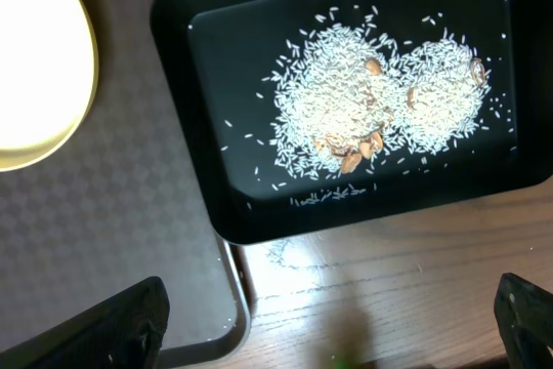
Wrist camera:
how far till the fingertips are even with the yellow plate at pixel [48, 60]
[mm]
195 mm

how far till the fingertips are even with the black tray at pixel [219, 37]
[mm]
207 mm

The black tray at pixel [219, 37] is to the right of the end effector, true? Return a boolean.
False

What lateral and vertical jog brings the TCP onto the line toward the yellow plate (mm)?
213 mm to the left, then 51 mm up

